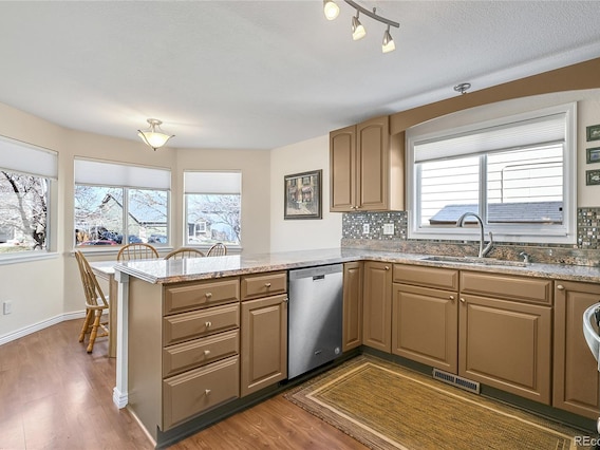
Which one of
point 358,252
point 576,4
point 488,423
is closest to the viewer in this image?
point 576,4

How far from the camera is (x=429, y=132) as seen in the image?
3.07 m

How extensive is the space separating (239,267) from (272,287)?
29 cm

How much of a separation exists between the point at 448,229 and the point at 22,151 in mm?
4410

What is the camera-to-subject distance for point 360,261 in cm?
280

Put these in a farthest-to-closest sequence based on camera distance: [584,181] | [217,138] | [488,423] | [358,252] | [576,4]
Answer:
[217,138] → [358,252] → [584,181] → [488,423] → [576,4]

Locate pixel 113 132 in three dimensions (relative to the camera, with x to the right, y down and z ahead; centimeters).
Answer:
(-232, -115, 399)

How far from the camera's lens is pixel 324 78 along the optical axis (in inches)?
96.0

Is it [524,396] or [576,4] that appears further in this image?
[524,396]

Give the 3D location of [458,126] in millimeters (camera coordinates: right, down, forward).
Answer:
(1446, -897, 2867)

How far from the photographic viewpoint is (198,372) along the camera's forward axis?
1771 mm

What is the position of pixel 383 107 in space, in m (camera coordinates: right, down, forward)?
(0.79, -1.11, 2.99)

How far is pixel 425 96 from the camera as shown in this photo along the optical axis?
273cm

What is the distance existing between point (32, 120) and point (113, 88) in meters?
1.52

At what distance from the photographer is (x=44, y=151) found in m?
3.65

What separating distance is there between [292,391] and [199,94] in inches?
99.1

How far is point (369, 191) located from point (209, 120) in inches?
74.6

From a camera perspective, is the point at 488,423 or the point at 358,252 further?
the point at 358,252

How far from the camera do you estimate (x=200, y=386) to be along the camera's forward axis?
5.82ft

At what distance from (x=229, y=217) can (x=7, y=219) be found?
2.51 m

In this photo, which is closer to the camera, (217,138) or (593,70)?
(593,70)

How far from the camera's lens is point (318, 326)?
244 cm

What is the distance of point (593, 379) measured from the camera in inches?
68.2
